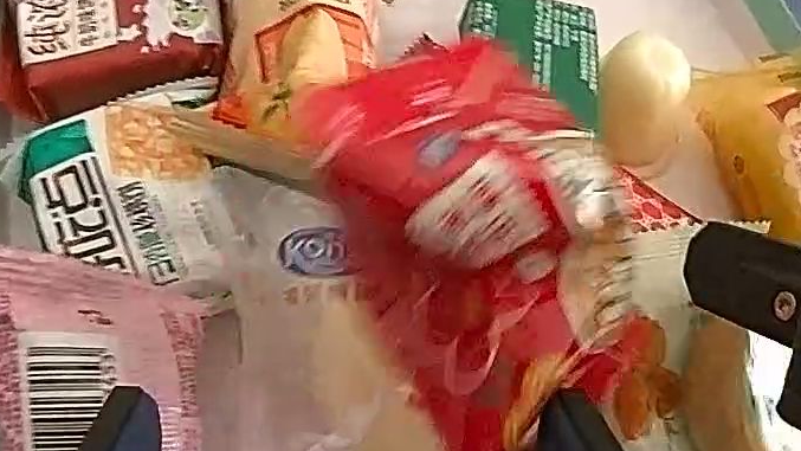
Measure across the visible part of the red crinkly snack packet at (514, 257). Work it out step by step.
Real size ≈ 4.8 cm
Opposite edges: (378, 328), (625, 200)
Size in pixels = √((625 − 378)² + (328 − 200)²) = 278 px
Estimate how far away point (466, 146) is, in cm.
11.7
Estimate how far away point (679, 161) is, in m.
0.23
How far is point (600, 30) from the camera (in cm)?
25.9
